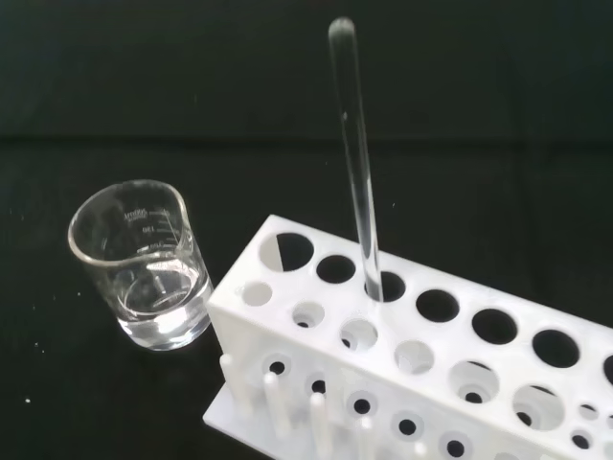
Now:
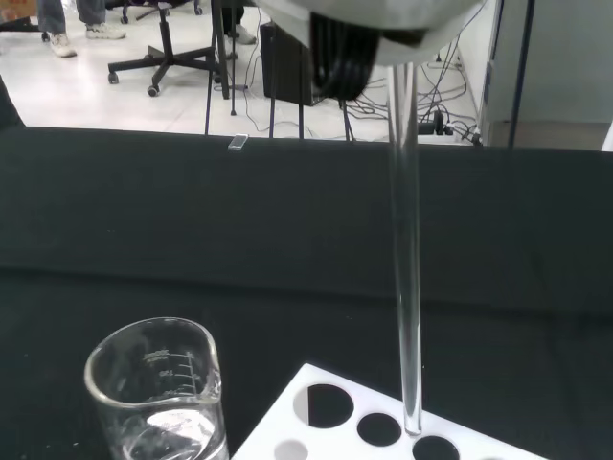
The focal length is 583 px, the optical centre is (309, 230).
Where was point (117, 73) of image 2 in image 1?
out of view
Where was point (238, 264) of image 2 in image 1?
[212, 116]
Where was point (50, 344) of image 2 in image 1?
[40, 207]
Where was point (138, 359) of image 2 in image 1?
[118, 220]
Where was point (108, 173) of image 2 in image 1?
[73, 26]
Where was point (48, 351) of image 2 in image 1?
[40, 213]
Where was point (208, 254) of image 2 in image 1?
[182, 108]
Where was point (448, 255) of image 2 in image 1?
[422, 91]
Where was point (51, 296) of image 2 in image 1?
[34, 161]
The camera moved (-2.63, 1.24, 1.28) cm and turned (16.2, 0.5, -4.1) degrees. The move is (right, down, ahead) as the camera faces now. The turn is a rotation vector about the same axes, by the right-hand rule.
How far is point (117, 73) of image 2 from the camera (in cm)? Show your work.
Same point in image 1: out of view, so can't triangulate
Estimated depth ~ 349.7 cm
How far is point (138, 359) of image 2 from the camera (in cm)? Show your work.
Same point in image 1: (118, 220)
Lens distortion: small
Corrected for the turn = (118, 220) rotated by (-16.2, -0.5, 4.1) degrees = (101, 374)
Parallax in x = 101 - 138 = -37 px
Pixels from centre = 101 - 309 = -208 px
Depth = (focal length * move right - pixels from centre * move ahead) / parallax = (583 * (-2.63) - (-208) * 1.28) / (-37) = (-1533.29 - (-266.24)) / (-37) = -1267.05 / (-37) = 34.2 cm
